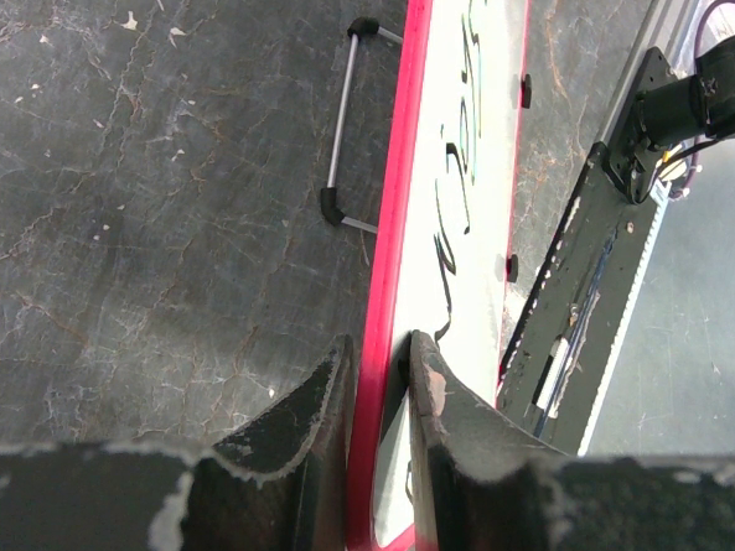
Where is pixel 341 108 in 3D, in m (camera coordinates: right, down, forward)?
(-0.018, -0.117, 0.375)

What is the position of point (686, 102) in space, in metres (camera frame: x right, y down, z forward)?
(0.321, -0.175, 0.525)

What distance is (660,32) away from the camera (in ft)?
2.039

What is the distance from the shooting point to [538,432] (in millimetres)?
449

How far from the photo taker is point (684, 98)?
527mm

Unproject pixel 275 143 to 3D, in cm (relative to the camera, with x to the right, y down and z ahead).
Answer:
(-5.9, -8.5, 34.6)

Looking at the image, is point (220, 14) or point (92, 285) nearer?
point (92, 285)

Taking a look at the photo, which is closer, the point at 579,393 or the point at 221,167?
the point at 221,167

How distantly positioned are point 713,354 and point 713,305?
0.061 meters

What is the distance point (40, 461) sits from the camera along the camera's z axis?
0.116ft

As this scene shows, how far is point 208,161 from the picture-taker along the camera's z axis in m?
0.321

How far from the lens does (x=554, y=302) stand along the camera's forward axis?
47.8cm

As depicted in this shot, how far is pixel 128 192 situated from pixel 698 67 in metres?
0.528

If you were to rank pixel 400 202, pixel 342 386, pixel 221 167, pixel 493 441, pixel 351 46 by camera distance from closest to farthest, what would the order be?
pixel 493 441
pixel 342 386
pixel 400 202
pixel 221 167
pixel 351 46

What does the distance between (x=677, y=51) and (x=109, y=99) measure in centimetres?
65.4

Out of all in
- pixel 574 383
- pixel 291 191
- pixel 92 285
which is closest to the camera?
pixel 92 285

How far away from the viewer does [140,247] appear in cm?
29.6

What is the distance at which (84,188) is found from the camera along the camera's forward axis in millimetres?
284

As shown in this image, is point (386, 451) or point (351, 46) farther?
point (351, 46)

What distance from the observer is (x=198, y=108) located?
322 mm

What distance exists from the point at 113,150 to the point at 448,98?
206 millimetres

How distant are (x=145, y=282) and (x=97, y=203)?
4.8 cm

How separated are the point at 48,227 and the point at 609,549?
0.302m
